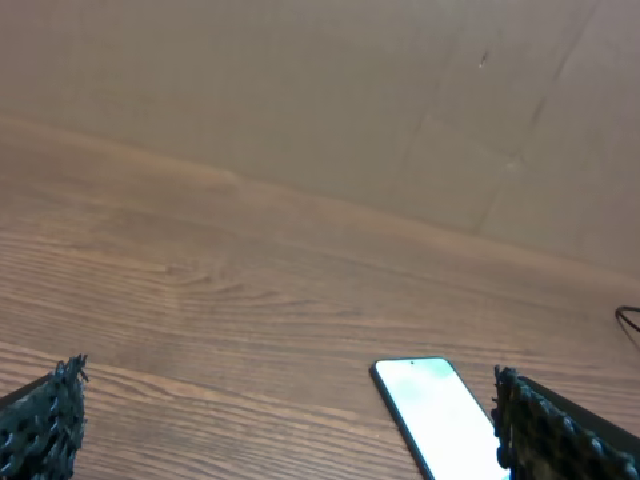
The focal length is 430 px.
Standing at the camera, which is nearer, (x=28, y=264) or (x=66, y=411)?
(x=66, y=411)

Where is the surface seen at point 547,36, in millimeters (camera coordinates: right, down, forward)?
(281, -253, 551)

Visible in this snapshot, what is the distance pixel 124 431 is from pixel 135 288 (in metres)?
0.13

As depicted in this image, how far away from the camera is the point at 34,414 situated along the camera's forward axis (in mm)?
74

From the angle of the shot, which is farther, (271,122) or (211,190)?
(271,122)

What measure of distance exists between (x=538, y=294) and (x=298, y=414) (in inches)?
15.44

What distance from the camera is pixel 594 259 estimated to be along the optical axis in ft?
2.29

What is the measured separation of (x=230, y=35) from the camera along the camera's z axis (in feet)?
1.77

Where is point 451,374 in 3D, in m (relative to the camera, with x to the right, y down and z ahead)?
(0.108, 0.111, 0.364)

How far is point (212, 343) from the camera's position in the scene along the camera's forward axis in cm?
32.7

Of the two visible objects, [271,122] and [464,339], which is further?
[271,122]

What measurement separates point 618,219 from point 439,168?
287 millimetres

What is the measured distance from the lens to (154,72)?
556 millimetres

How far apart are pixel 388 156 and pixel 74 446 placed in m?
0.57

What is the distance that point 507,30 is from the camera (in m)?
0.55

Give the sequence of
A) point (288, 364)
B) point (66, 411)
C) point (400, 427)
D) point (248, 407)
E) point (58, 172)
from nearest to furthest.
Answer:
1. point (66, 411)
2. point (248, 407)
3. point (400, 427)
4. point (288, 364)
5. point (58, 172)

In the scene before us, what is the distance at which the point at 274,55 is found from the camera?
1.809 feet

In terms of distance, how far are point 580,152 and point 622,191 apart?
0.309ft

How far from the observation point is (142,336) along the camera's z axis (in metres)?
0.31

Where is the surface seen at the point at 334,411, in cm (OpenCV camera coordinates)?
(0.9, 12.1, 30.7)

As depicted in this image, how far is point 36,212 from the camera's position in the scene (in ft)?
1.31

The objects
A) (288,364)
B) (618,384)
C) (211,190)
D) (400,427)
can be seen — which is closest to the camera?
(400,427)

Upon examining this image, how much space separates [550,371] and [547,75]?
1.233 ft
